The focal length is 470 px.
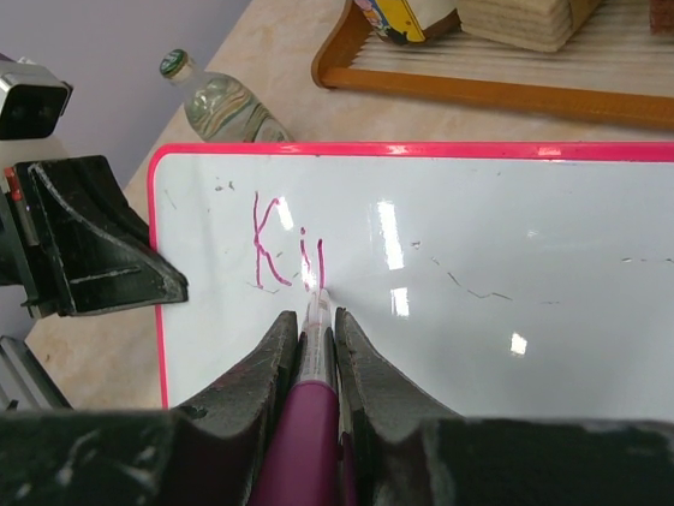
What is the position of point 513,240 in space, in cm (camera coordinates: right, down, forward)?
(6.2, -0.4, 16.4)

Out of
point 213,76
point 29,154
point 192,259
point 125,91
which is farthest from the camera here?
point 125,91

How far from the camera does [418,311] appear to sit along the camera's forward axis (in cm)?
19.2

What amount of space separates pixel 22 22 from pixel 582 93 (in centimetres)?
65.0

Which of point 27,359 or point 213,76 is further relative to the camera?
point 27,359

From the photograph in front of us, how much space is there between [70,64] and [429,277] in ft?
2.166

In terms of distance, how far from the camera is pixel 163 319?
1.013ft

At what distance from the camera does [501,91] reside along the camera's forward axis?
1.286 ft

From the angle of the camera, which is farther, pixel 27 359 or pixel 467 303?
pixel 27 359

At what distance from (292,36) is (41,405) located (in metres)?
0.562

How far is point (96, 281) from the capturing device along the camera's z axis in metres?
0.306

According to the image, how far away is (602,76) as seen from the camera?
1.206 feet

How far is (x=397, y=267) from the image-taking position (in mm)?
196

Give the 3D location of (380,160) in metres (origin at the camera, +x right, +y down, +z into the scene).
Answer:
(0.018, -0.038, 0.194)

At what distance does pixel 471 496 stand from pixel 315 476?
3.7cm

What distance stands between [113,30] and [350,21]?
1.210 ft

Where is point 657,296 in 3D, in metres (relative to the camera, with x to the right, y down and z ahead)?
(0.096, 0.013, 0.140)

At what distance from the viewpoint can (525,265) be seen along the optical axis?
16.3 cm

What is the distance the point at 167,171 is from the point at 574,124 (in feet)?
0.992

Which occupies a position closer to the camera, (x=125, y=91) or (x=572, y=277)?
(x=572, y=277)

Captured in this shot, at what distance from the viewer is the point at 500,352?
0.172 meters

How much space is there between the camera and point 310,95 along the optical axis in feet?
1.820

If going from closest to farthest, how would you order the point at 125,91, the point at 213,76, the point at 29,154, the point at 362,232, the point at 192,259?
the point at 362,232 → the point at 192,259 → the point at 29,154 → the point at 213,76 → the point at 125,91
